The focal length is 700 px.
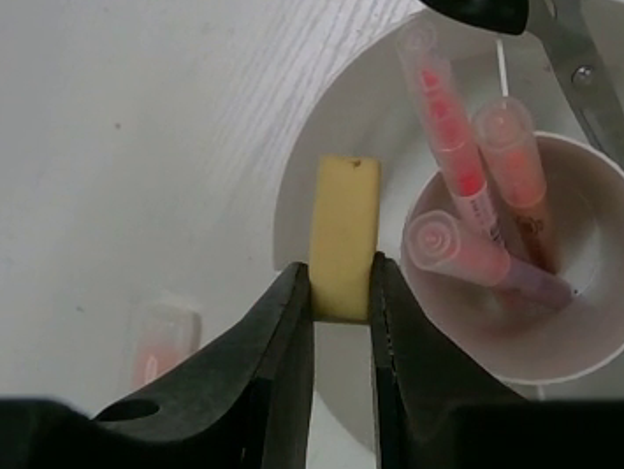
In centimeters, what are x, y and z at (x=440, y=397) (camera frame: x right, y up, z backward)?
(1.4, -1.8, -7.8)

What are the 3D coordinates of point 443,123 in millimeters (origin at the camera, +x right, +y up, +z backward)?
(28, 23, -144)

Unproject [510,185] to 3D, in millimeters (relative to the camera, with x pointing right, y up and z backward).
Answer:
(48, 12, -165)

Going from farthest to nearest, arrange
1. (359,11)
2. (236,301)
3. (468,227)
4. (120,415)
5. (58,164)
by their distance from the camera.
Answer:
(58,164) > (236,301) > (359,11) > (468,227) > (120,415)

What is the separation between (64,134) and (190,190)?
72 mm

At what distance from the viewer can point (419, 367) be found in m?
0.088

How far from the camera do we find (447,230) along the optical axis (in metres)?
0.154

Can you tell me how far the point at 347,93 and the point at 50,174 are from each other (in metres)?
0.195

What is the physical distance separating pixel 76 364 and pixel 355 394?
182 mm

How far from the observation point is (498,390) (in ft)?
0.265

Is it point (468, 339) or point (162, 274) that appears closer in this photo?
point (468, 339)

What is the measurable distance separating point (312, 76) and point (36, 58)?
0.140 meters

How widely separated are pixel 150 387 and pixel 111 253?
25.9 cm

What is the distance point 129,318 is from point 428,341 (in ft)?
0.843

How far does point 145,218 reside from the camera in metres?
0.329

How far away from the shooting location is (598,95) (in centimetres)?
19.5

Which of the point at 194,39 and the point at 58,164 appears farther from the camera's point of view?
the point at 58,164

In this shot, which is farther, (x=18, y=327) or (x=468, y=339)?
(x=18, y=327)

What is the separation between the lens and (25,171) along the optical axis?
1.137 ft

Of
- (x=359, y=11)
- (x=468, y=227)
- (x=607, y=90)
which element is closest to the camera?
(x=468, y=227)

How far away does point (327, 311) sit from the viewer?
0.454 ft

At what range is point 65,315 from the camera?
343 millimetres

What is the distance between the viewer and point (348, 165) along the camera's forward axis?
0.461 ft
